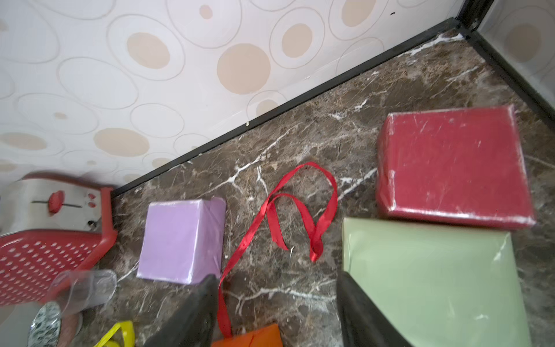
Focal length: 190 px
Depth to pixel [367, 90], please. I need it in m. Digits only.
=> 0.380
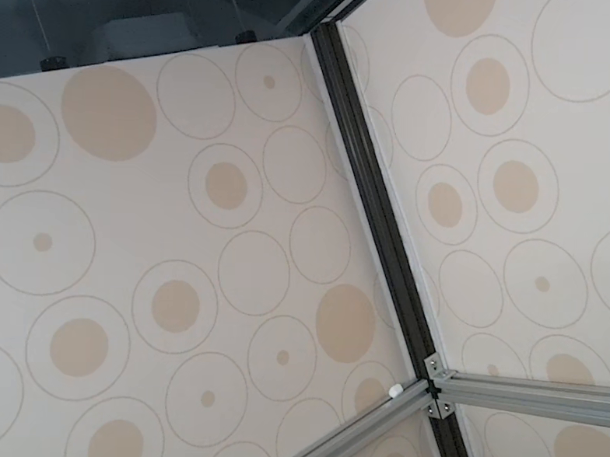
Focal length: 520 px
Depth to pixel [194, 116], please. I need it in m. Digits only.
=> 0.667
